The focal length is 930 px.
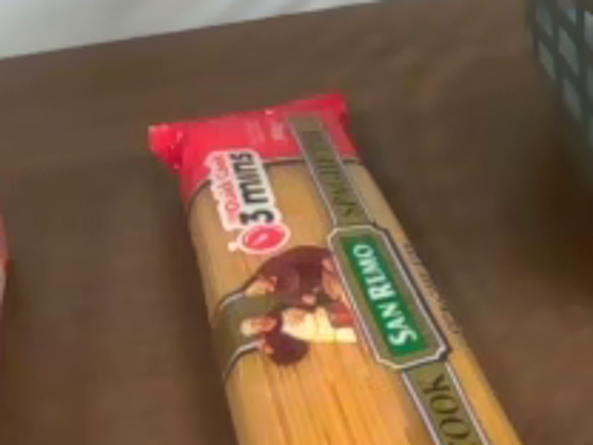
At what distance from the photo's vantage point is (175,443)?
1.085ft

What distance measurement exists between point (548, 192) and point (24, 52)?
1.202 ft

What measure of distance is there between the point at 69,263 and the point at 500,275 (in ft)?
0.626

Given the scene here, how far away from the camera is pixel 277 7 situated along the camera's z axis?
2.037ft

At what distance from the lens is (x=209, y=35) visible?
609 mm

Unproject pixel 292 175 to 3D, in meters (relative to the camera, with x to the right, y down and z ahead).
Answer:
(-0.001, -0.021, 0.400)

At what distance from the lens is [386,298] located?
0.335m

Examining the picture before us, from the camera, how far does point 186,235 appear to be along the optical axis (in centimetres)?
43.1

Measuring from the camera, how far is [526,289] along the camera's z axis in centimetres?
37.5

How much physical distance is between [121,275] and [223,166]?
0.066m

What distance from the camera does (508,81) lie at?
1.691ft

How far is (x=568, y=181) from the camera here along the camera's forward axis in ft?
1.418

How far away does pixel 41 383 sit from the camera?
1.189 feet

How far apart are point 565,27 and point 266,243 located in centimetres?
15.5

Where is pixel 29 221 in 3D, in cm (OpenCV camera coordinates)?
(-13.0, -0.1, 45.5)

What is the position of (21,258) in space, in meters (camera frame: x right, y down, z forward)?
(-0.127, 0.016, 0.431)

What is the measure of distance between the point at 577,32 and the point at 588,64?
1.3cm

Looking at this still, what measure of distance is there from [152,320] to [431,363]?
0.425 ft
